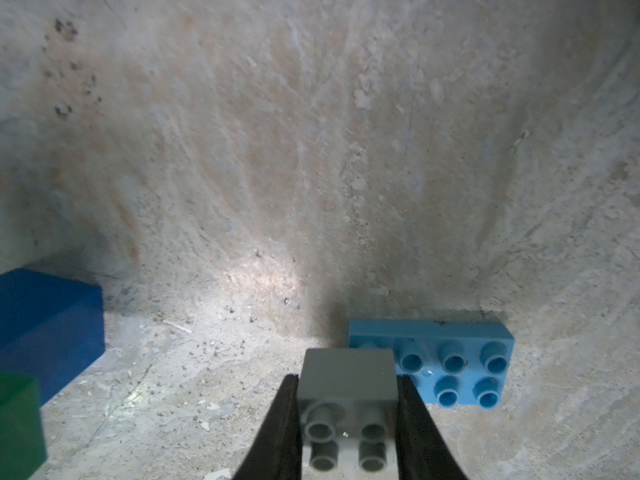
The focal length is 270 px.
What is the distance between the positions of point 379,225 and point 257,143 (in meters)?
0.050

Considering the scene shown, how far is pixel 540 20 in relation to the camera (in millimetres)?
71

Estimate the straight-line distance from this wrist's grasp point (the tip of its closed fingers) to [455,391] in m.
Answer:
0.042

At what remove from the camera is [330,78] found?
0.084 metres

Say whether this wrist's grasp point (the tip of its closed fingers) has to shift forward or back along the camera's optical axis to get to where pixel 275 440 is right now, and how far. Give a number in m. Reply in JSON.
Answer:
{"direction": "back", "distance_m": 0.025}

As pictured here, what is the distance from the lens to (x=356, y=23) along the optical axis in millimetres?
78

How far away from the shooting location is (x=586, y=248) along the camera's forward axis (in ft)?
0.295

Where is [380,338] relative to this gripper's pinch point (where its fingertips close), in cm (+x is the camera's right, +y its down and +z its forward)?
(1.2, -1.4, 0.7)

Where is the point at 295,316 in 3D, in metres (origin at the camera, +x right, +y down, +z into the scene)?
(-0.009, 0.029, 0.113)

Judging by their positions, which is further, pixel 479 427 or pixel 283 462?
pixel 479 427

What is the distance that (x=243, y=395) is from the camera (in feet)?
0.424

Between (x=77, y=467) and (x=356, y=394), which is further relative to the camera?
(x=77, y=467)

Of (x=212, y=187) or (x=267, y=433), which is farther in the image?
(x=212, y=187)

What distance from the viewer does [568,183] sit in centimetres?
8.4

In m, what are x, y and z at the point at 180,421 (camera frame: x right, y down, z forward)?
(-0.066, 0.081, 0.139)

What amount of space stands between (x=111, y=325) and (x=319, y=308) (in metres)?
0.087

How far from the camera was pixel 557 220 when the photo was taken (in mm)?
88

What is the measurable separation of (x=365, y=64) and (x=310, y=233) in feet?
0.178

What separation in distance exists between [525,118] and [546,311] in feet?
0.235

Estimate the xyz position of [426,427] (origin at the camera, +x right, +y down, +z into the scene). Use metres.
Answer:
(0.028, 0.045, 0.067)

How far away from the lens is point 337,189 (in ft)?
0.310

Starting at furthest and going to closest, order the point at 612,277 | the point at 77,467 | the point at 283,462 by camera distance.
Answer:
the point at 77,467, the point at 612,277, the point at 283,462

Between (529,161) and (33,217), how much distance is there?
0.582 ft

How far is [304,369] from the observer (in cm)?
8.9

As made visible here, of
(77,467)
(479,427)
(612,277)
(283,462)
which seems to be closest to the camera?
(283,462)

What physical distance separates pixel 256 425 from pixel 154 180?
0.366 ft

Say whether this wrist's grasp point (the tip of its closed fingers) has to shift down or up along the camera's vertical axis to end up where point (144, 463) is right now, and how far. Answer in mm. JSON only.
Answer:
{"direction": "down", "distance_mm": 57}
